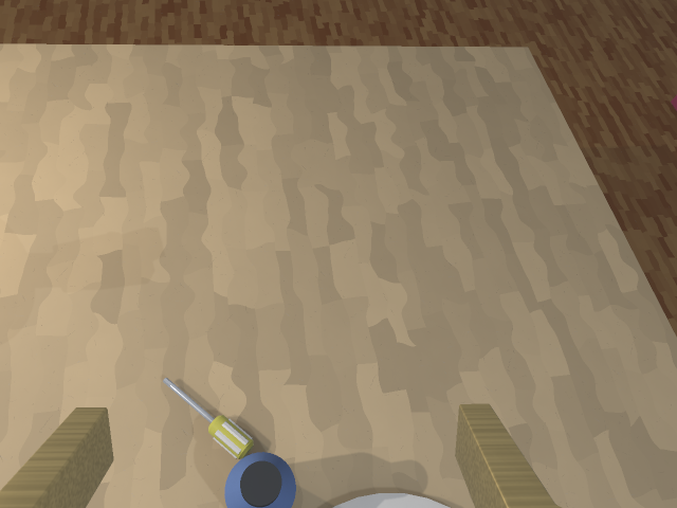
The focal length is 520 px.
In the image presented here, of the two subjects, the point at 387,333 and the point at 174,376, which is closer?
the point at 174,376

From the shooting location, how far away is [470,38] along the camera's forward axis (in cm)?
218.4

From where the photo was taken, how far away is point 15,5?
1909 millimetres

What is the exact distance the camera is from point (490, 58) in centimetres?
86.9

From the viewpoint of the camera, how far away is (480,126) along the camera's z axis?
78.3 centimetres

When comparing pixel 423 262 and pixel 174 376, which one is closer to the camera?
pixel 174 376

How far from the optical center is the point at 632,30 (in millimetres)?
2384

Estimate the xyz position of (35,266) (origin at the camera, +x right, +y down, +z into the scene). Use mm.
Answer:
(-335, 13, 573)

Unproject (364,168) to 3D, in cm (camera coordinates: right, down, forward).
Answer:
(3.5, -11.7, 70.9)

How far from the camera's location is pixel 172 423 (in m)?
0.51

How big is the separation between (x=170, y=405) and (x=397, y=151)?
1.457ft

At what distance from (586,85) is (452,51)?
155.7 cm

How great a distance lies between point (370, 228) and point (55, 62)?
504 mm

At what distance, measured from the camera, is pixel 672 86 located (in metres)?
2.21

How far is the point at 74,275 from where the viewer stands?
0.57 meters

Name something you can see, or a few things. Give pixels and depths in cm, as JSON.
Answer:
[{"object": "screwdriver", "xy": [220, 428], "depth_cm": 49.2}, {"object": "bottle", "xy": [260, 483], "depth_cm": 37.4}]

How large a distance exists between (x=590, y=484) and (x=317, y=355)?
1.023ft

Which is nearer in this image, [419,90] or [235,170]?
[235,170]
